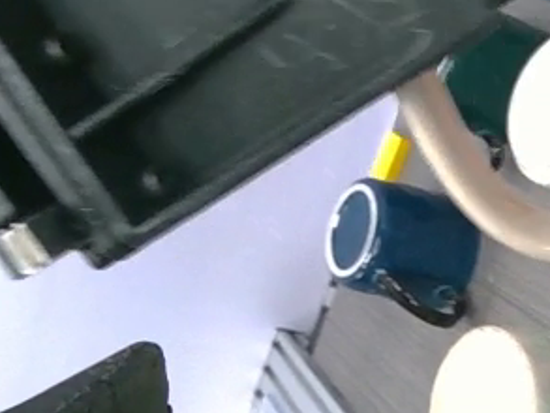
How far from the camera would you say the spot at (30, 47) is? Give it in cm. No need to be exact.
16 cm
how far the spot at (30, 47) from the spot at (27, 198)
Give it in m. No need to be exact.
0.03 m
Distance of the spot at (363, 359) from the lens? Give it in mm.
708 mm
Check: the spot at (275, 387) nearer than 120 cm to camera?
yes
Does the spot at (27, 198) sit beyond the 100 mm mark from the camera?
yes
